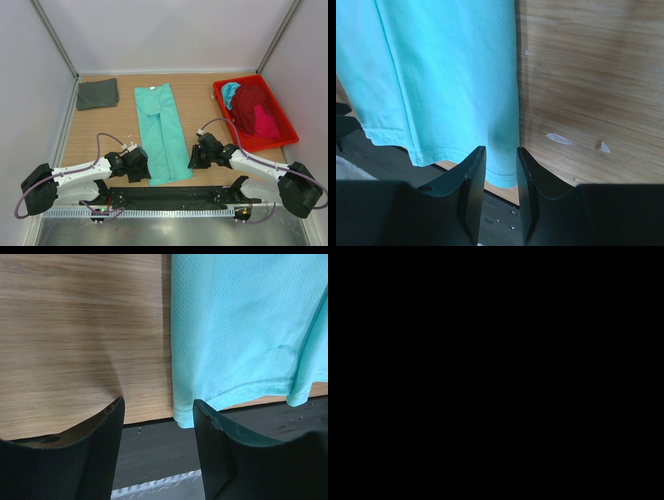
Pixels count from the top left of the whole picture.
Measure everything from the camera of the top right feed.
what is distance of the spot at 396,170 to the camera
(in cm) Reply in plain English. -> The estimated depth of the spot at 396,170 from the camera is 30.2 centimeters.
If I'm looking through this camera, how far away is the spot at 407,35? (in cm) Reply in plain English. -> The spot at 407,35 has a depth from the camera of 16.2 centimeters.
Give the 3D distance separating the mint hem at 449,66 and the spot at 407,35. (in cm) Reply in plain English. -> The distance separating the mint hem at 449,66 and the spot at 407,35 is roughly 4.2 centimeters.
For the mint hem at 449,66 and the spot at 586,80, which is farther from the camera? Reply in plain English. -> For the mint hem at 449,66 versus the spot at 586,80, the deeper object is the mint hem at 449,66.
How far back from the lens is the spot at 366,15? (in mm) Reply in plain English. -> The depth of the spot at 366,15 is 174 millimeters.
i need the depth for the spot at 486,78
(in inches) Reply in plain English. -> Looking through the camera, the spot at 486,78 is about 5.5 inches away.
